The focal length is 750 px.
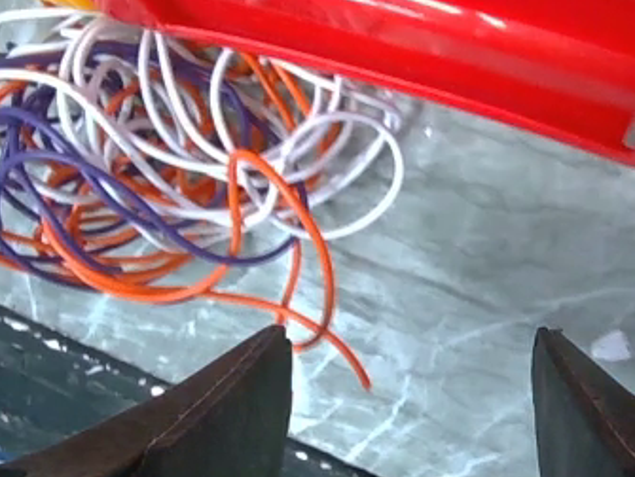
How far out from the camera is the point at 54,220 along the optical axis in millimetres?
177

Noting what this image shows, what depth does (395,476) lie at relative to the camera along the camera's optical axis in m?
0.219

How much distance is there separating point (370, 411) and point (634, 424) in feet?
0.423

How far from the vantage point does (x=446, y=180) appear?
17.4cm

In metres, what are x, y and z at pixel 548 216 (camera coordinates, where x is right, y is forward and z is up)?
(0.053, 0.167, 0.005)

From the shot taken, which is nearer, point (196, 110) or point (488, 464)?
point (196, 110)

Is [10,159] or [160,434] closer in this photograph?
[160,434]

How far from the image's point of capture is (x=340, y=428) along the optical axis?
0.219 m

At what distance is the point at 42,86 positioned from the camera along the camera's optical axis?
6.42 inches

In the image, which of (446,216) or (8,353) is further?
(8,353)

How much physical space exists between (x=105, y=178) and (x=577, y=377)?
10.4cm

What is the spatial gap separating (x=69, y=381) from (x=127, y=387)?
0.023 m

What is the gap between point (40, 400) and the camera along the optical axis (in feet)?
0.868

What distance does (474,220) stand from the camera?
0.175 meters

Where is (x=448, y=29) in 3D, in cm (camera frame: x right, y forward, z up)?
(2.0, 11.4, 3.3)

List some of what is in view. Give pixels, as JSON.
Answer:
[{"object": "cables", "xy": [101, 171]}]

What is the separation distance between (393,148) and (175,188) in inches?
1.98

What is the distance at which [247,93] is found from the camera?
172 millimetres
